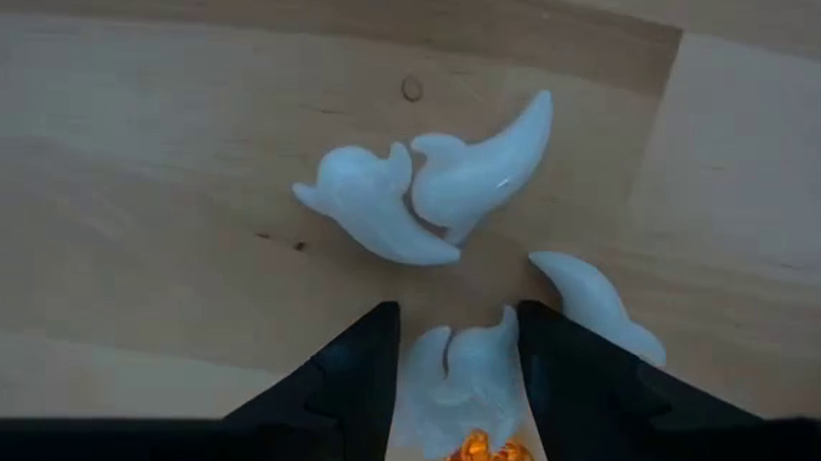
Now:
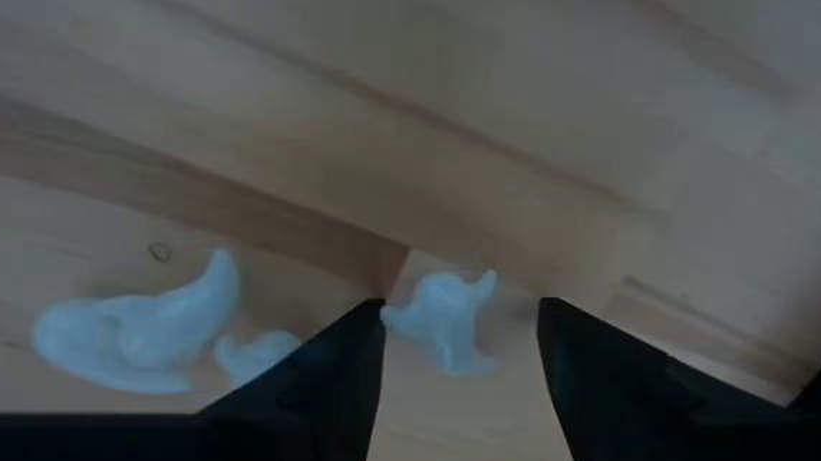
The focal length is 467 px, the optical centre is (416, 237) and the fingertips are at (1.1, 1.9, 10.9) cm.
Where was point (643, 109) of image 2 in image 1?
out of view
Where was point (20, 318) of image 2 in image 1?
[269, 198]
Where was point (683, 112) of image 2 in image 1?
out of view
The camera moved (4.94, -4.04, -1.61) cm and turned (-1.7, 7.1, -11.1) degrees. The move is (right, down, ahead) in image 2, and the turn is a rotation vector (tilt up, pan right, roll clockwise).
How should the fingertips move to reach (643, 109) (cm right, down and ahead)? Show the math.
In image 1: out of view, so can't triangulate
Estimated depth ≈ 9.0 cm
Right of the camera = (x − centre x) × depth / focal length = (643 − 416) × 9.0 / 467 = 4.4 cm
Down from the camera = (y − centre y) × depth / focal length = (109 − 237) × 9.0 / 467 = -2.5 cm
Offset = (right, down, depth) − fingertips = (4.4, -2.5, 9.0) − (1.1, 1.9, 10.9) = (3.3, -4.4, -1.9) cm
Between the fingers? no
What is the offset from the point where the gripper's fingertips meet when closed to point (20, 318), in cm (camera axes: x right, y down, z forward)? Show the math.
In image 1: (269, 198)
Lens distortion: small
Without the rotation = (269, 198) rotated by (1.7, -7.1, 11.1) degrees = (215, 147)
Shift in x = 215 − 20 = 195 px
Pixels from centre = 215 − 416 = -201 px
Depth = (focal length × move right − pixels from centre × move ahead) / shift = (467 × 4.94 − (-201) × (-1.61)) / 195 = (2306.98 − 323.61) / 195 = 1983.37 / 195 = 10.2 cm
Right of the camera ≈ -8.8 cm
Down from the camera ≈ 1.8 cm
Offset = (right, down, depth) − fingertips = (-8.8, 1.8, 10.2) − (1.1, 1.9, 10.9) = (-9.9, -0.1, -0.7) cm
Between the fingers? no
